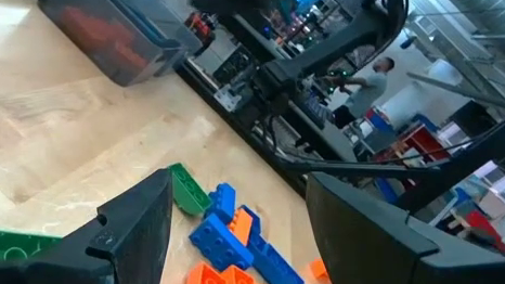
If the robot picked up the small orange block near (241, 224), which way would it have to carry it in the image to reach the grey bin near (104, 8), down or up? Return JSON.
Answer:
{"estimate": "up"}
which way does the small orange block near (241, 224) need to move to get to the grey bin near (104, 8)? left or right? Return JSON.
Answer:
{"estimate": "left"}
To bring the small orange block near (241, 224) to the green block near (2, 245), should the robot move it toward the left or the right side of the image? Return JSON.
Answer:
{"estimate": "left"}
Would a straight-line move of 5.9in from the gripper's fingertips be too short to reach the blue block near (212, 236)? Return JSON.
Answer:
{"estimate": true}
